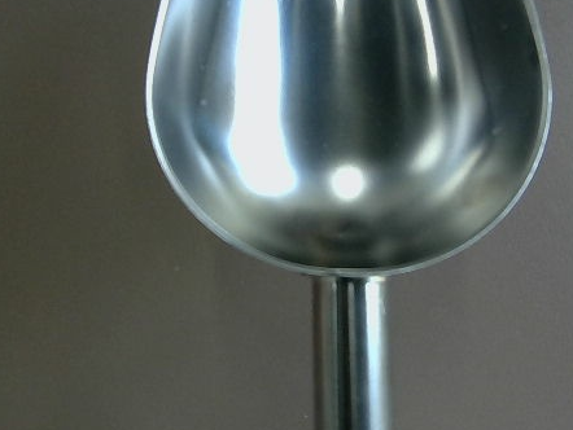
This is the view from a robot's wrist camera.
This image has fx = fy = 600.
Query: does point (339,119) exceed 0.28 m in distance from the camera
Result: no
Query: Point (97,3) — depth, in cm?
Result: around 23.5 cm
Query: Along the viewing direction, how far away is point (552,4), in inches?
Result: around 9.0 in
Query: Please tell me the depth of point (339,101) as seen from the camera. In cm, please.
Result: around 15.0 cm
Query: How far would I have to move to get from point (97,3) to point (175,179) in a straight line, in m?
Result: around 0.131 m
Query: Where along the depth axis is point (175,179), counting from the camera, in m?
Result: around 0.141 m
